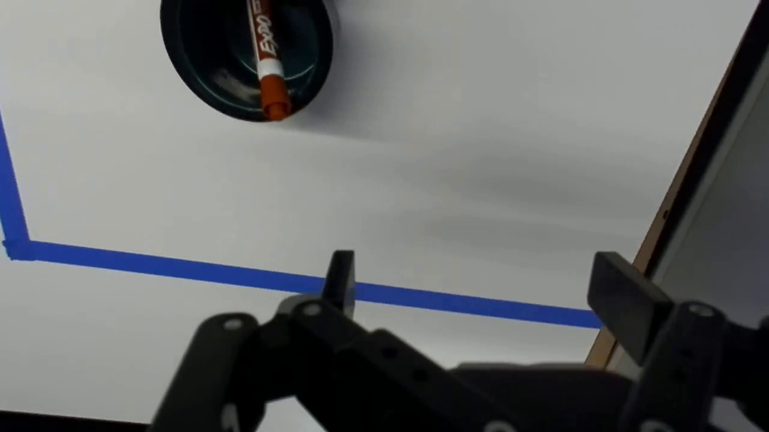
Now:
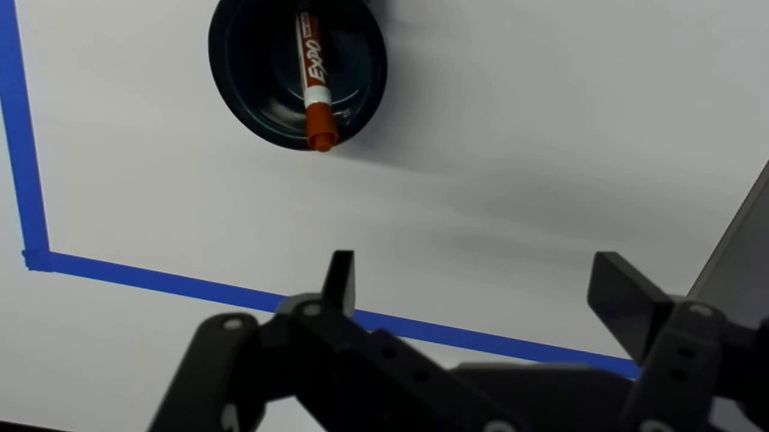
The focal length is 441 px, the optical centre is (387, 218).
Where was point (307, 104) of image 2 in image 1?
[261, 77]
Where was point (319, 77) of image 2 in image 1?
[271, 50]
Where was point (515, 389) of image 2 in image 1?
on the gripper
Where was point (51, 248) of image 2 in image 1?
[32, 237]
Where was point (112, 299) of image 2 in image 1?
[96, 283]
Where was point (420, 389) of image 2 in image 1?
on the gripper
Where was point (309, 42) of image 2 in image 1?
[259, 17]
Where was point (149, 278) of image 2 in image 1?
[130, 260]
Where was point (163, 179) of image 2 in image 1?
[134, 162]
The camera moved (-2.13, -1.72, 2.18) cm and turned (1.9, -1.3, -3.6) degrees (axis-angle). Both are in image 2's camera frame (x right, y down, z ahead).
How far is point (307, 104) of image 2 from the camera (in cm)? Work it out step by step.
In image 1: (261, 77)
Lens distortion: small
With the camera's turn undone = (261, 77) rotated by (-1.9, 1.3, 3.6) degrees = (281, 87)
Parallax in x = 281 - 307 = -26 px
Pixels from centre = 281 - 387 = -106 px
Depth = (focal length · move right - pixels from centre · move ahead) / parallax = (441 · (-2.13) - (-106) · 2.18) / (-26) = (-939.33 - (-231.08)) / (-26) = -708.25 / (-26) = 27.2 cm
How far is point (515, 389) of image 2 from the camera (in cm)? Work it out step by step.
In image 1: it moves with the camera, so can't triangulate
Estimated depth ≈ 8.9 cm
